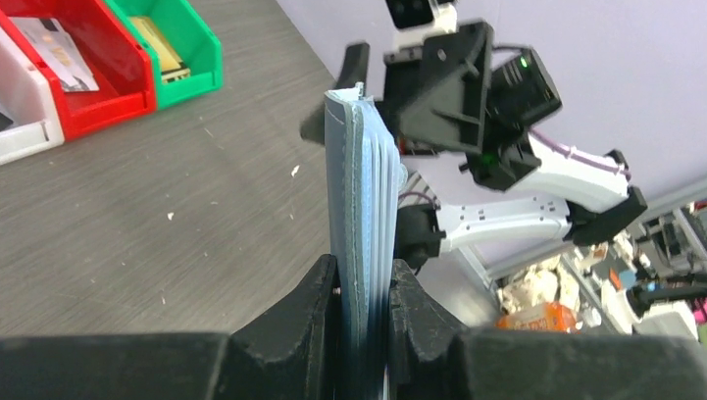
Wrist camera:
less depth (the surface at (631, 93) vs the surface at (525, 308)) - the surface at (631, 93)
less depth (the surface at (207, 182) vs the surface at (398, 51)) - the surface at (398, 51)
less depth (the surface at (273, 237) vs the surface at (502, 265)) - the surface at (273, 237)
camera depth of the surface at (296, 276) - 23.8 inches
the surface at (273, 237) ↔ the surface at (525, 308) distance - 24.2 inches
